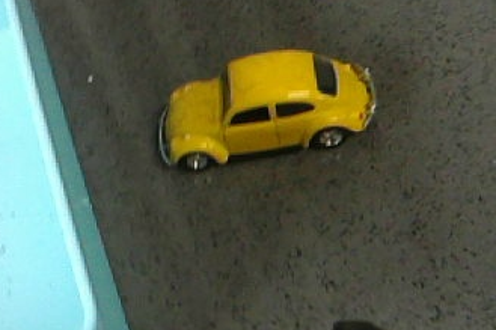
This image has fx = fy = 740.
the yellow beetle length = 4.4 inches
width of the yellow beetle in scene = 2.0 inches
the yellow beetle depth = 14.3 inches
